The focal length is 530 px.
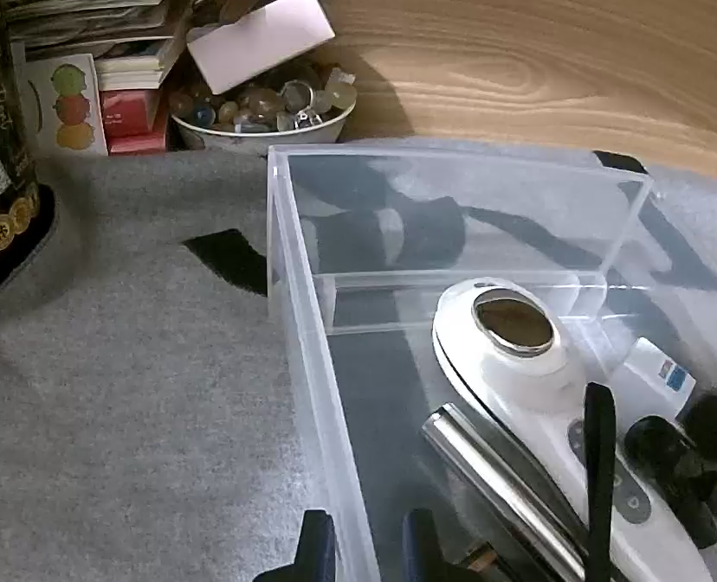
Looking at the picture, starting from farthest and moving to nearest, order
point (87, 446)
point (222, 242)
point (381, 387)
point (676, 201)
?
point (676, 201)
point (222, 242)
point (381, 387)
point (87, 446)

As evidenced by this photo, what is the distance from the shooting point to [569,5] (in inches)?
13.10

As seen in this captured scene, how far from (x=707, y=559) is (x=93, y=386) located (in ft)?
0.810

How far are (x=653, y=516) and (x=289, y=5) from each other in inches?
11.10

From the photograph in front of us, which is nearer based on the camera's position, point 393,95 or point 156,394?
point 156,394

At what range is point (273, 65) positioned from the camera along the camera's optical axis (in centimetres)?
26.4

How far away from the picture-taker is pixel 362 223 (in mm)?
196

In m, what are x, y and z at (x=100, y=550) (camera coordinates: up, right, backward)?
(-0.077, -0.083, -0.138)

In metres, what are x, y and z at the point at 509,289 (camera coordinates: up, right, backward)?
(0.002, 0.054, -0.187)

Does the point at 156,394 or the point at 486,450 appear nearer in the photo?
the point at 486,450

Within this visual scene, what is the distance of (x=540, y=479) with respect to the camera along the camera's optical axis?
0.503ft

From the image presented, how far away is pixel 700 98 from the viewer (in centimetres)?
39.2

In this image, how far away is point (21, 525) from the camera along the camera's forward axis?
0.456 ft

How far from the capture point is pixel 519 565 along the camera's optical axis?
0.479 ft

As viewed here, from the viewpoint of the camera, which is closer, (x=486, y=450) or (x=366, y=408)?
(x=486, y=450)

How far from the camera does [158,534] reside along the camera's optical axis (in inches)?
5.71

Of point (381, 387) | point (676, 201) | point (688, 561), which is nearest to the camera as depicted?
point (688, 561)

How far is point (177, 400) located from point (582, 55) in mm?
374

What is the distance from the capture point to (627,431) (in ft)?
0.537

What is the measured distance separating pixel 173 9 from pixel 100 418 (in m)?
0.201

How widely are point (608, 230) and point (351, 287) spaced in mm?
117

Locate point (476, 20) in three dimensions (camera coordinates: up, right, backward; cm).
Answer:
(19.5, 8.0, -33.6)

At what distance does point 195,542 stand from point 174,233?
0.146 metres
